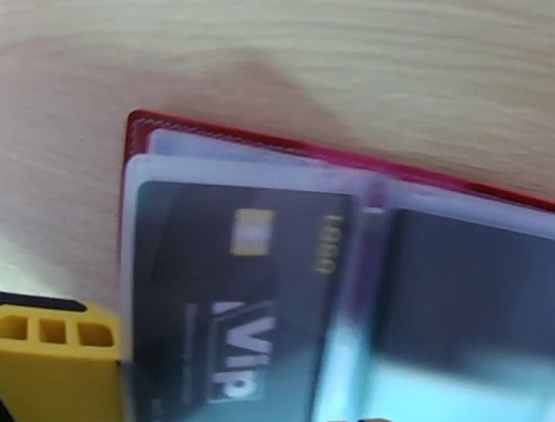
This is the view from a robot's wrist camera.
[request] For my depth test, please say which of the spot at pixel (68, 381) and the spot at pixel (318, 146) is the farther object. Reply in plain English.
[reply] That would be the spot at pixel (318, 146).
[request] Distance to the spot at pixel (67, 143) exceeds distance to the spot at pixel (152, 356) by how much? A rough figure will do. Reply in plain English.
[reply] Something like 58 millimeters.
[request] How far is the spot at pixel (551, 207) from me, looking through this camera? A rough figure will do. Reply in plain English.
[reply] I'd estimate 104 millimeters.
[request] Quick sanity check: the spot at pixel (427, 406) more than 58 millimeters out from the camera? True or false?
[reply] true
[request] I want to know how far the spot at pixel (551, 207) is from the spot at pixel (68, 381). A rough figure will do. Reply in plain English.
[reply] They're about 127 millimeters apart.
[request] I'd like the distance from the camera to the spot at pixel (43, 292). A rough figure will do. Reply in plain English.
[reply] Around 183 millimeters.
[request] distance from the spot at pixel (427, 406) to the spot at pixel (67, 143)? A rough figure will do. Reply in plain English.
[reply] Around 147 millimeters.
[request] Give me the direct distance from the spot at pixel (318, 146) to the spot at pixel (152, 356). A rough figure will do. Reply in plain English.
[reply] Just about 68 millimeters.
